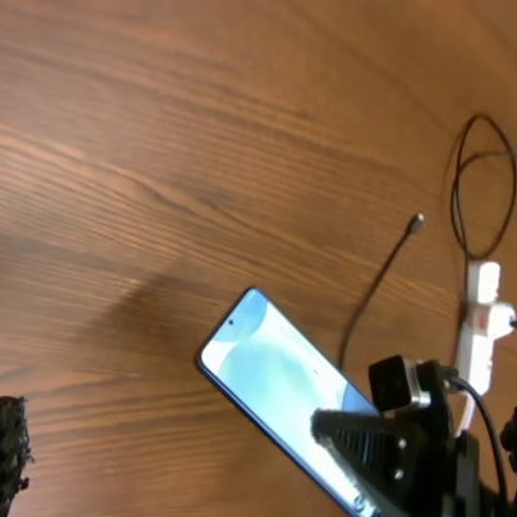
* **fingertip-to-phone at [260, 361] lateral offset:** Right 3 millimetres.
* **the phone distance from viewpoint:** 299 millimetres.
